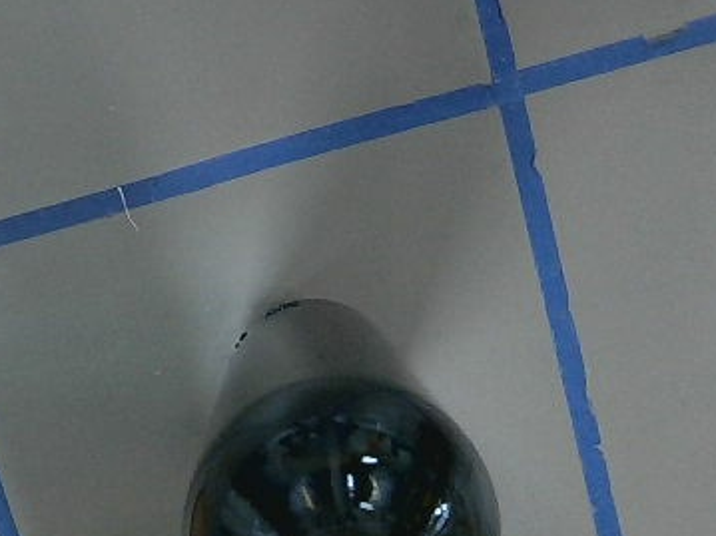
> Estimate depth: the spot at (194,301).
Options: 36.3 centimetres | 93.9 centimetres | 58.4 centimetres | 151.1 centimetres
36.3 centimetres
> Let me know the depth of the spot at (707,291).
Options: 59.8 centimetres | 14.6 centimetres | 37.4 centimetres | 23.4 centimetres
37.4 centimetres
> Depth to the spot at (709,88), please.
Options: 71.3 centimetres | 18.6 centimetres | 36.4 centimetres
36.4 centimetres
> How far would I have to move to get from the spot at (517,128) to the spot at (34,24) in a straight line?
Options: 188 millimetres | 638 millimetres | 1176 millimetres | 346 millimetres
188 millimetres
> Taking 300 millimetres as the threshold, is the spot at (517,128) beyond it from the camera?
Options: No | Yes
Yes
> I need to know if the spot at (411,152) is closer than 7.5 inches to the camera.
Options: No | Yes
No
